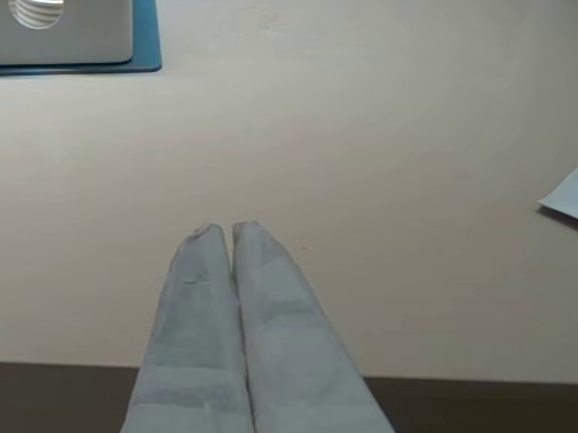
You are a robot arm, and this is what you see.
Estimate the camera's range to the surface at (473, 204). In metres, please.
around 0.484 m
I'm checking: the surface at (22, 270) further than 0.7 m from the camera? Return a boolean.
false
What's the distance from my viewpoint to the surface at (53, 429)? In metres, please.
around 0.376 m
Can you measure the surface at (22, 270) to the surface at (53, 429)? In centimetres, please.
around 8.9 cm
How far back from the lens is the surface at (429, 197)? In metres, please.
around 0.486 m
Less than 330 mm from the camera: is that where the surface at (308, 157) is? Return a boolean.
false
